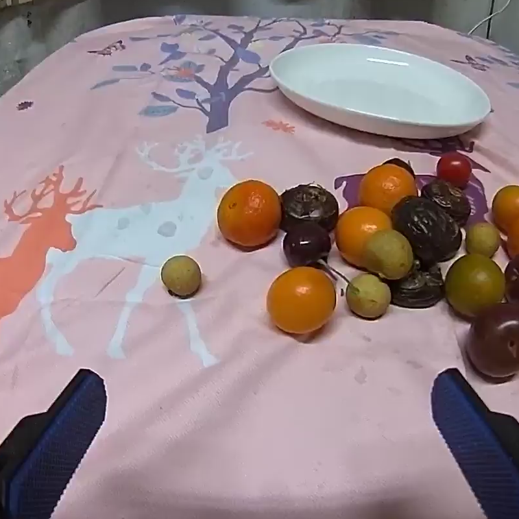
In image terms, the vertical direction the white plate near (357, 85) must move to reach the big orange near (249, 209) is down.
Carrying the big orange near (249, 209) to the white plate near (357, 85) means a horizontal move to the right in the frame.
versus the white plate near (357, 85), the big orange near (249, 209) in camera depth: closer
